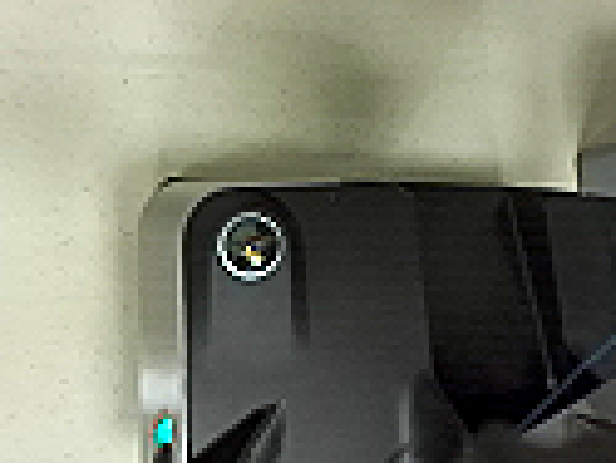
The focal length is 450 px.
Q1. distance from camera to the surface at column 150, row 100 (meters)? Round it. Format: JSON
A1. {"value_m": 0.64}

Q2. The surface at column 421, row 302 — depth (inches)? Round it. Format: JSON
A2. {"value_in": 17}

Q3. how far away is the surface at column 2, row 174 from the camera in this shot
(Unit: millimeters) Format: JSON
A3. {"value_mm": 576}

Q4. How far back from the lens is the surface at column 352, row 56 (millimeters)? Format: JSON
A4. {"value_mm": 753}

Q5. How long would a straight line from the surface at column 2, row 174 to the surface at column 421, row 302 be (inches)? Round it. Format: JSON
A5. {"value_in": 20}

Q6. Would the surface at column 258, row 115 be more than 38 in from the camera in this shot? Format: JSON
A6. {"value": false}

